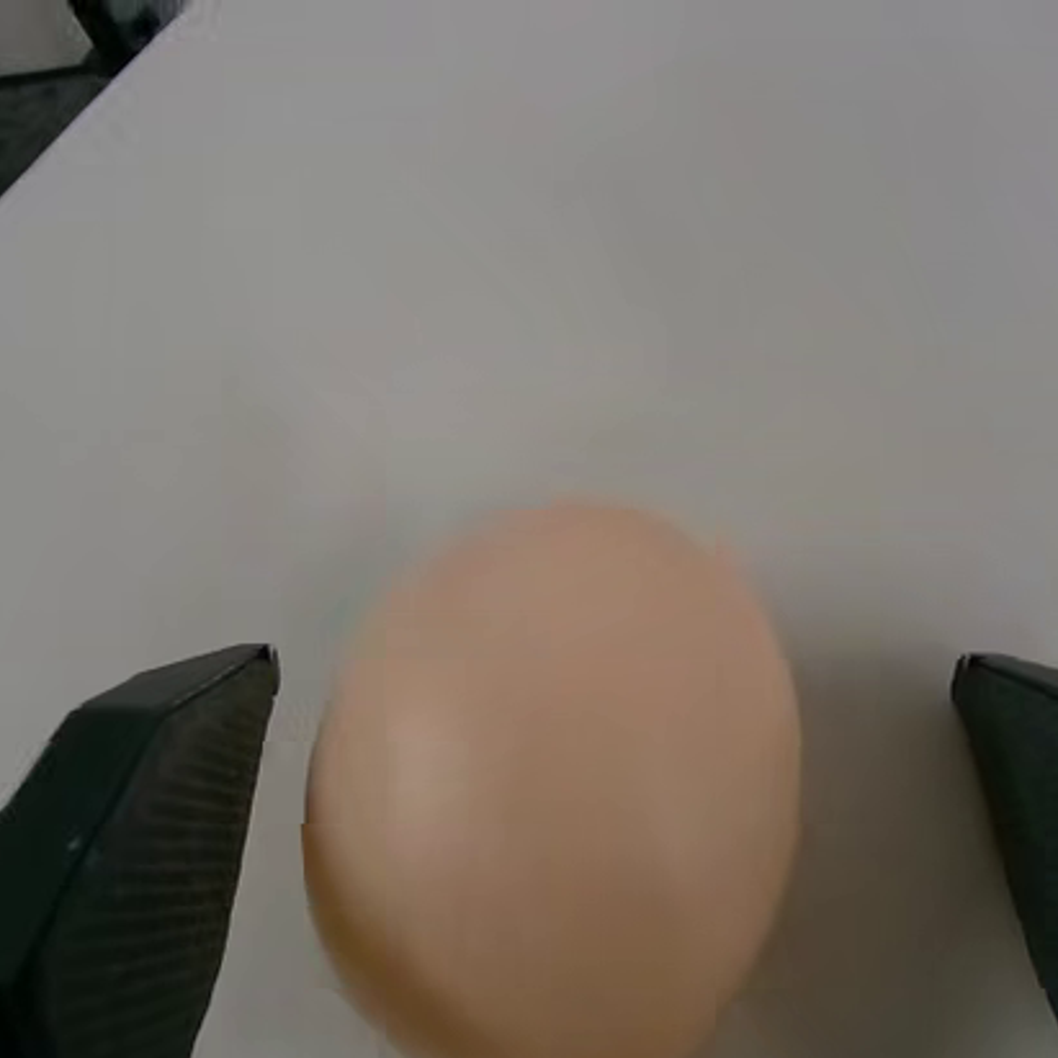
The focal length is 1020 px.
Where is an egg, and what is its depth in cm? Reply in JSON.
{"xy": [554, 796], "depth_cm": 7.6}
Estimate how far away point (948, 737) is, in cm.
9.9
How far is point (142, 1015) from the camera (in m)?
0.069
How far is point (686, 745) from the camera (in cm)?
7.9
